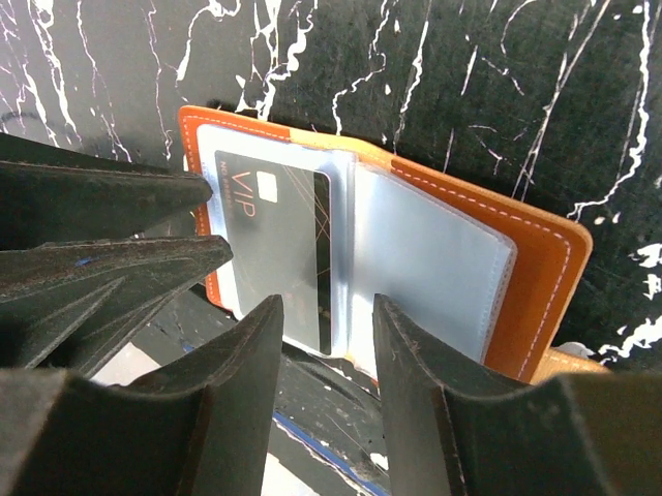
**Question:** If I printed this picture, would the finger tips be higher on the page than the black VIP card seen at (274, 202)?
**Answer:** no

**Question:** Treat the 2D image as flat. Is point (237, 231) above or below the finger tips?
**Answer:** above

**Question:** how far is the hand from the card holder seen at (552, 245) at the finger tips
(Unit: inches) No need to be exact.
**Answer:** around 3 in

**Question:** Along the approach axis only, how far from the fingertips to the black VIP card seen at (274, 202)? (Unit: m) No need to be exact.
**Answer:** around 0.03 m

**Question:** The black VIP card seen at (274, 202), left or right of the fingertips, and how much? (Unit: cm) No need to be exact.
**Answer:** left 2 cm

